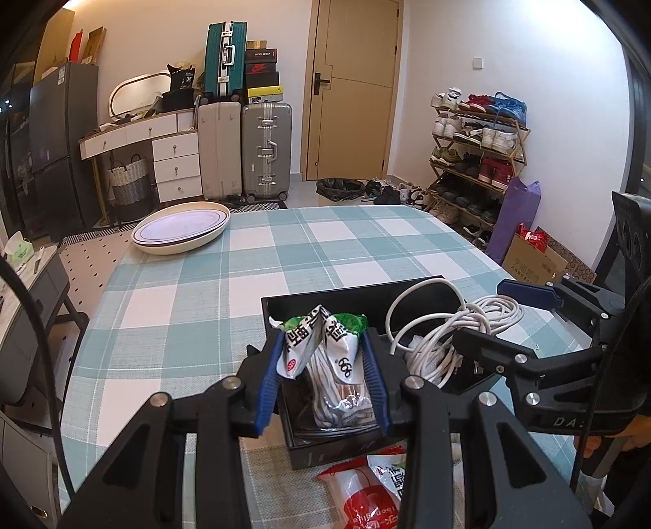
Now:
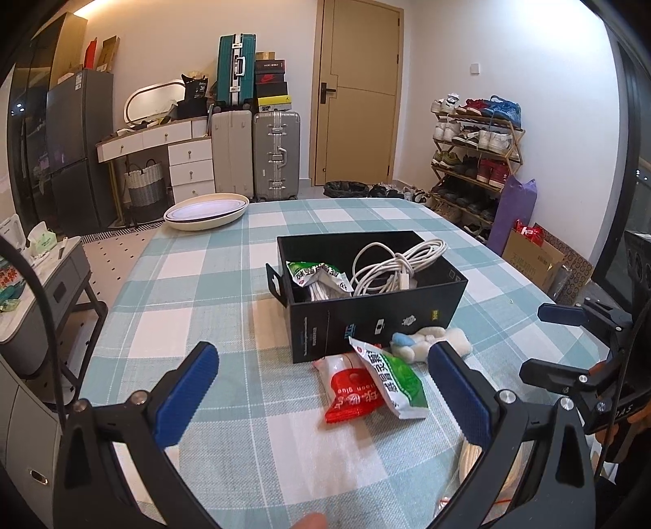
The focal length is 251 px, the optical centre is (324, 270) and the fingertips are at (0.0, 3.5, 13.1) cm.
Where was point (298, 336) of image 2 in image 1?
[299, 460]
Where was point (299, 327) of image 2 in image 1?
[302, 457]
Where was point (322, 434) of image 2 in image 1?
out of view
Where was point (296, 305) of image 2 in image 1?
[299, 448]
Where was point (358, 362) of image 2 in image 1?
[377, 480]
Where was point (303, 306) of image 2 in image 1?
[308, 447]
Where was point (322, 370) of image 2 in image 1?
[330, 482]
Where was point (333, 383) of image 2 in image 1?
[348, 508]
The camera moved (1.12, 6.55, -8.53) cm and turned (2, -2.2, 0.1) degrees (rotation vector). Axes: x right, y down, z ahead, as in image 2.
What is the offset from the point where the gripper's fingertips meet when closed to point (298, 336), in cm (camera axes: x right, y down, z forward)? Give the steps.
Match in image 1: (299, 460)
Lens distortion: too large to triangulate
Estimated depth ~ 20.1 cm
Right of the camera ~ -2.2 cm
Down from the camera ~ 5.4 cm
Offset = (right, down, depth) - fingertips = (-2.2, 5.4, 20.1) - (0.0, 3.5, 13.1) = (-2.2, 1.9, 7.0) cm
Would the fingertips close on that exact spot? no
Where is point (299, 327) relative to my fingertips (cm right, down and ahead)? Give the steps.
Match in image 1: (302, 457)
Lens distortion: too large to triangulate
Estimated depth ~ 19.6 cm
Right of the camera = (x - centre x) * depth / focal length = (299 - 324) * 19.6 / 251 = -2.0 cm
Down from the camera = (y - centre y) * depth / focal length = (327 - 270) * 19.6 / 251 = 4.5 cm
Offset = (right, down, depth) - fingertips = (-2.0, 4.5, 19.6) - (0.0, 3.5, 13.1) = (-2.0, 1.0, 6.5) cm
Would the fingertips close on that exact spot? no
